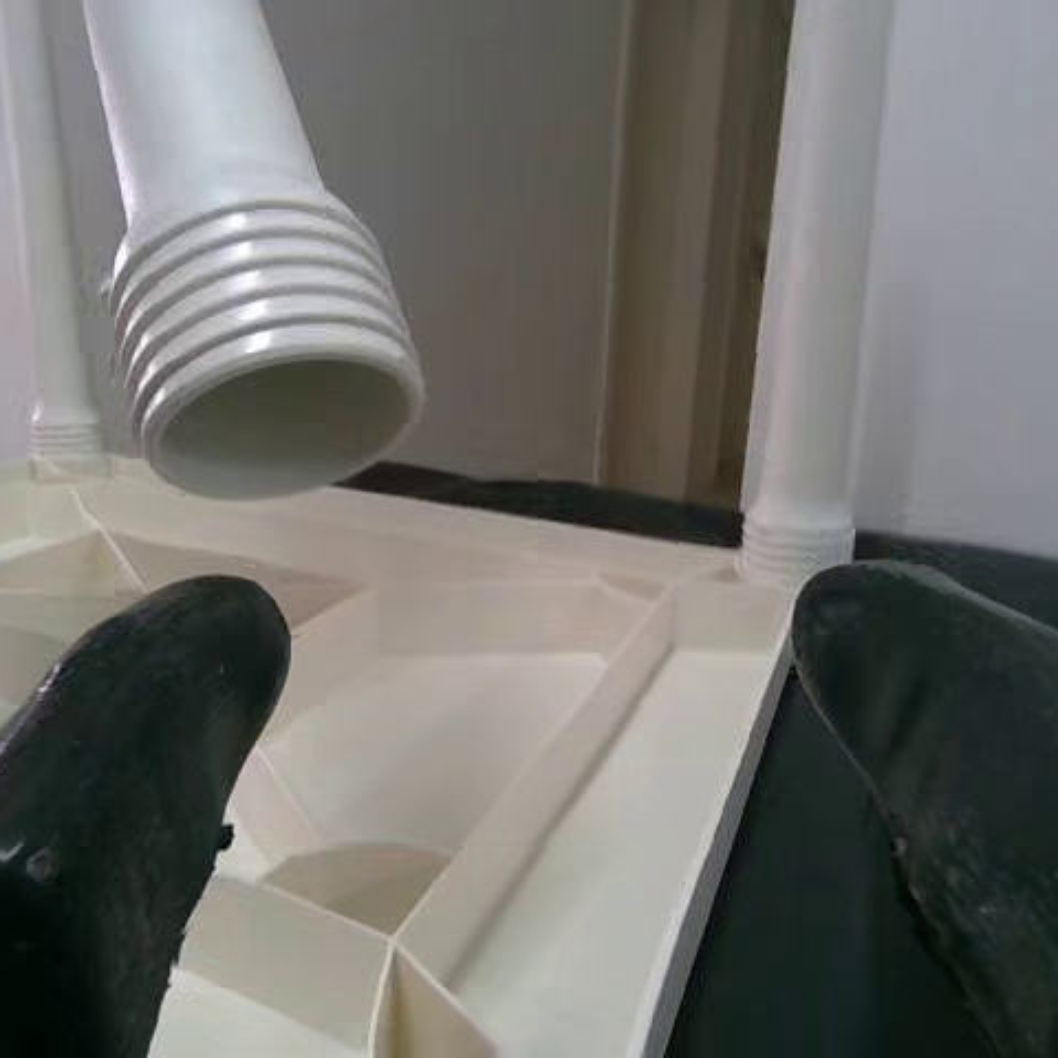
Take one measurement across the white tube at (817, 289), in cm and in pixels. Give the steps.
Actual span ≈ 3.8 cm
Edge pixels: (766, 285), (863, 294)
Span in the image = sqrt((863 - 766)^2 + (294 - 285)^2) = 97 px
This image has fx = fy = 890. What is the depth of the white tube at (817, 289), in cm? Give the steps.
Depth = focal length * actual span / span in the image = 890 * 3.8 / 97 = 34.9 cm
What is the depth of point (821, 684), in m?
0.093
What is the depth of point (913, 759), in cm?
7.9
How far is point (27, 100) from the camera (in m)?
0.545
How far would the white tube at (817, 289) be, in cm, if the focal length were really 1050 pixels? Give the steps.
Depth = focal length * actual span / span in the image = 1050 * 3.8 / 97 = 41.1 cm
